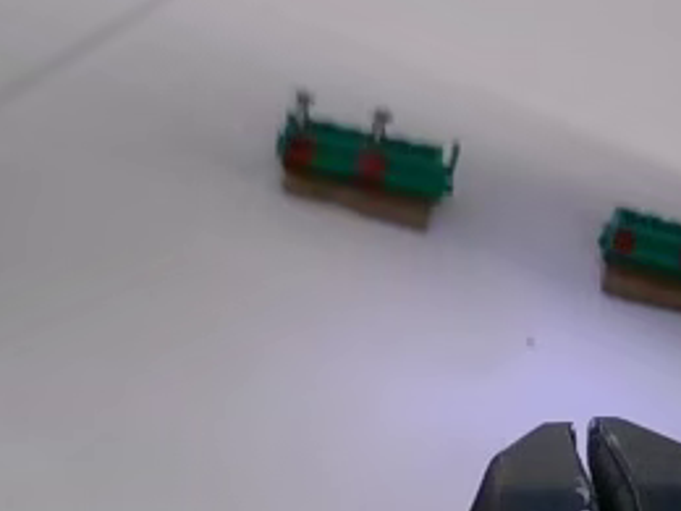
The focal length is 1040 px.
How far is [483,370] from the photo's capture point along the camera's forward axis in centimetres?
24.4

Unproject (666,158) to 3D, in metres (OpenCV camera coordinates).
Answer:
(0.105, -0.031, 0.327)

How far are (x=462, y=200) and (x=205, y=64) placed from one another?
0.297ft

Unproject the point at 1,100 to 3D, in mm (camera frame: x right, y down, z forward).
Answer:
(-89, -40, 296)

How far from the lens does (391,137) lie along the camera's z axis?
286mm

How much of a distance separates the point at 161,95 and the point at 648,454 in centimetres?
25.0

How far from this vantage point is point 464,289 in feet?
0.876

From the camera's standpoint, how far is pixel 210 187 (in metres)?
0.282

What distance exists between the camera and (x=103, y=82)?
12.22 inches

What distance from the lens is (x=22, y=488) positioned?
0.200 m

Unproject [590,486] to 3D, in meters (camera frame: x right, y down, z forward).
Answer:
(0.019, 0.017, 0.075)

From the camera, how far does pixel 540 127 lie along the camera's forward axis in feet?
1.082

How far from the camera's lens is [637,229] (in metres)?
0.274

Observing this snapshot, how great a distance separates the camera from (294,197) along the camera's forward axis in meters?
0.284
